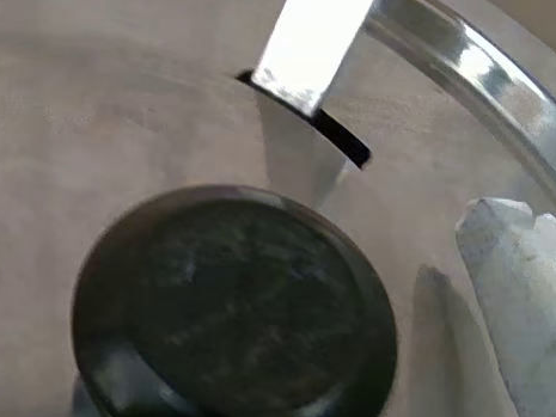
the spot at (484,379) camera distance = 13.4 cm.
the spot at (268,324) camera distance = 10.3 cm.
the spot at (457,138) camera distance = 16.5 cm.
the spot at (249,207) camera distance = 11.4 cm.
the spot at (75,249) camera distance = 12.9 cm.
the spot at (274,341) camera distance = 10.2 cm.
